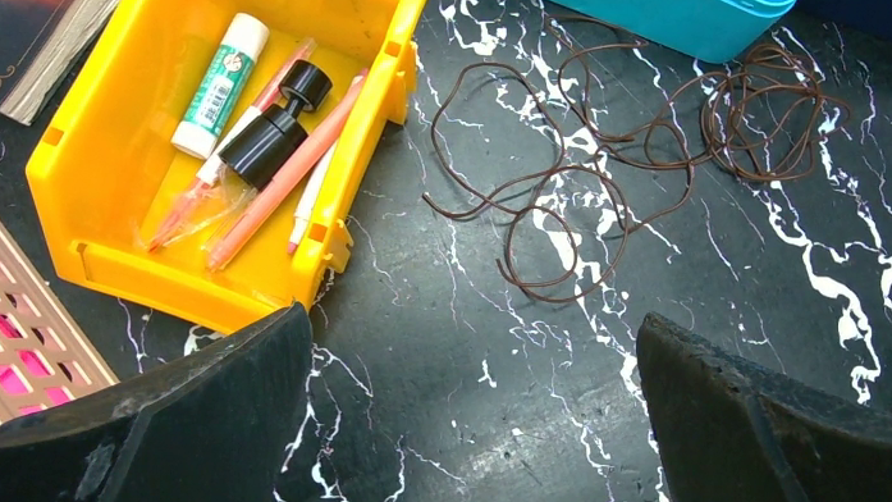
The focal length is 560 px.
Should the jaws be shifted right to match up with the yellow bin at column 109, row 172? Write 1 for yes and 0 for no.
0
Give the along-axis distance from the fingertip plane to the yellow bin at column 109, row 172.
That'd be 10.8 centimetres.
